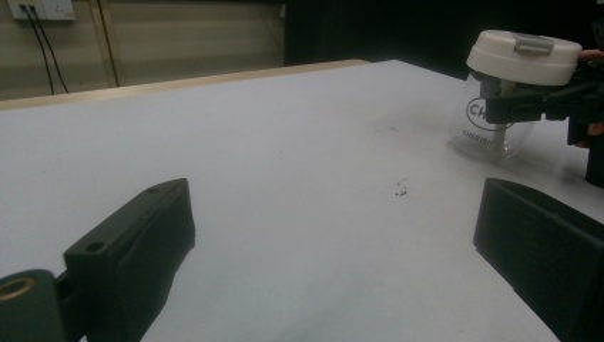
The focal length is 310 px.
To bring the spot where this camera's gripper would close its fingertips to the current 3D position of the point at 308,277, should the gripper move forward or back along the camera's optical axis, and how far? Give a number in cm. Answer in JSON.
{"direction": "forward", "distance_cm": 6.3}

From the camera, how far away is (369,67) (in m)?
0.601

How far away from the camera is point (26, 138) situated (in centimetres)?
27.3

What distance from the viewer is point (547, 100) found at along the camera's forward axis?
251 millimetres

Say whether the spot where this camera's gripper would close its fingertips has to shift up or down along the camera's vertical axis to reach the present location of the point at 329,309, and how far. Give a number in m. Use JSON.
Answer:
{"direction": "down", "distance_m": 0.064}

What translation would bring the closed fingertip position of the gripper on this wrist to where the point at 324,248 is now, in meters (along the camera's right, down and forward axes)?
(0.004, 0.041, 0.082)

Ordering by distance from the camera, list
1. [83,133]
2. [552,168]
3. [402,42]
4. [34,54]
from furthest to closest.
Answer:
[34,54] → [402,42] → [552,168] → [83,133]

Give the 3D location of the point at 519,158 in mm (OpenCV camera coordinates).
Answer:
(234, -13, 331)

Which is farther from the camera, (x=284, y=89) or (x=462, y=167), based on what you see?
(x=284, y=89)

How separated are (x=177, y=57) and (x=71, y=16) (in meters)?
0.422

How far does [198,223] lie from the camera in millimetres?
205

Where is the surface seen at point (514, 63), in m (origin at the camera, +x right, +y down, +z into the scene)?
(0.179, -0.091, 0.258)

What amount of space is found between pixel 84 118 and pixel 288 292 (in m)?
0.285

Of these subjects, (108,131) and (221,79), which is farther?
(221,79)

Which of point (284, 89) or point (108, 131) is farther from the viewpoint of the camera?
point (284, 89)

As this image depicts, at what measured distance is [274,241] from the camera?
197 millimetres

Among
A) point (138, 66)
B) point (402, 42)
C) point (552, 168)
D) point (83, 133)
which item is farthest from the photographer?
point (138, 66)

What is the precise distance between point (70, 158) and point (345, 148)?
0.793 feet

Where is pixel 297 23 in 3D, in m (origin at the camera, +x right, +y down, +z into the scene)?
(-0.026, -0.744, 1.552)

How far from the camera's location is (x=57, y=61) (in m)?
1.145

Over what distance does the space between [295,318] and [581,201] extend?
0.280 m

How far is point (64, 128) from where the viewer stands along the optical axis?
11.52 inches

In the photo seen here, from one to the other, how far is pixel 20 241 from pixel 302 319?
16.8cm

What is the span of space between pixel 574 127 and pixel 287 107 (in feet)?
0.936

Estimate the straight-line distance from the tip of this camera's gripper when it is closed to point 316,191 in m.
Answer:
0.133

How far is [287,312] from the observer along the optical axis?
0.157 m

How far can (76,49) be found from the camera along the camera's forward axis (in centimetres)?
116.5
